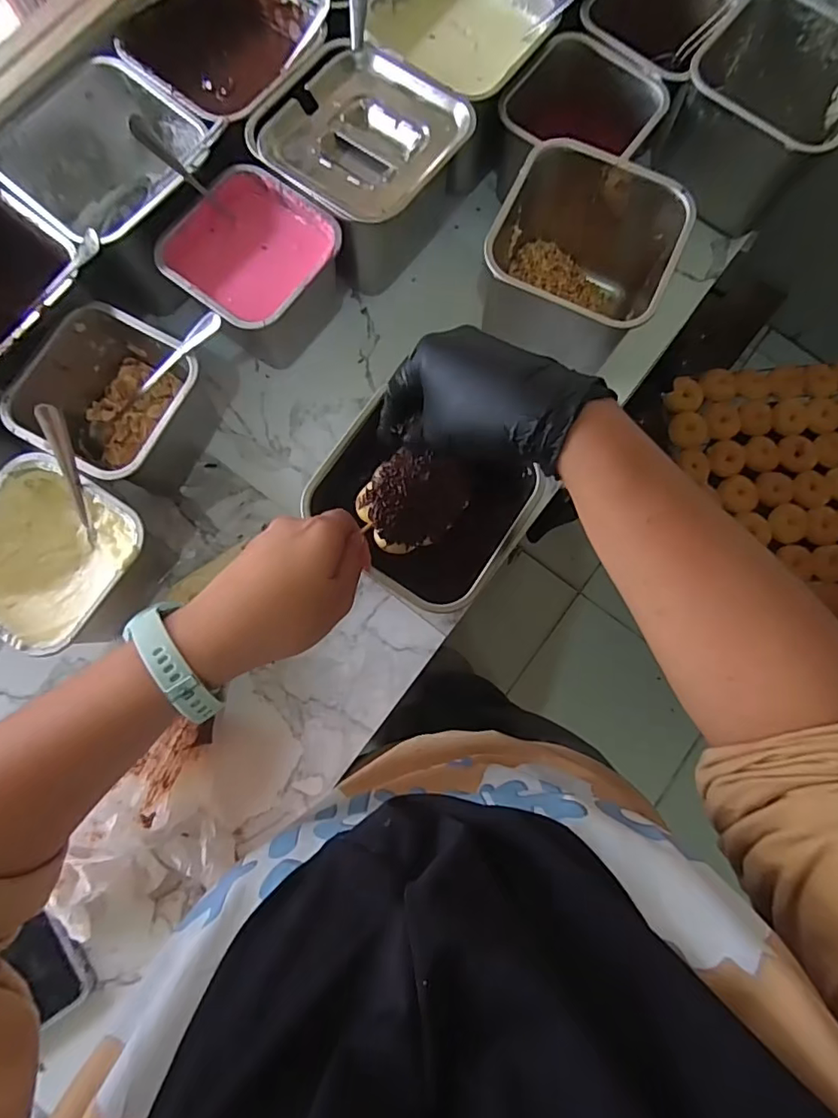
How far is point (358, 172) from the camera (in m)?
0.42
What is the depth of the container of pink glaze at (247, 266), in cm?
46.6
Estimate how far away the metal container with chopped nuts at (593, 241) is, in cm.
46.8
